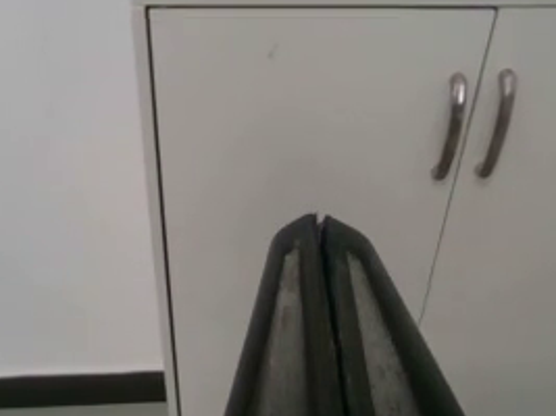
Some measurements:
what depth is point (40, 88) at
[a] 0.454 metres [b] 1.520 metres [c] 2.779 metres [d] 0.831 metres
[d]
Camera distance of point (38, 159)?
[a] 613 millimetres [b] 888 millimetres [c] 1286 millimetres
[b]
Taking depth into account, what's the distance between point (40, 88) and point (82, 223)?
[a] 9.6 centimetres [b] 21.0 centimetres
[b]
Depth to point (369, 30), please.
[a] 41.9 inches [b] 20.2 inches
[b]
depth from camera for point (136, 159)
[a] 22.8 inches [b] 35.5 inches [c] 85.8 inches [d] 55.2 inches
[b]
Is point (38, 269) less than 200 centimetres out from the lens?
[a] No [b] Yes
[b]
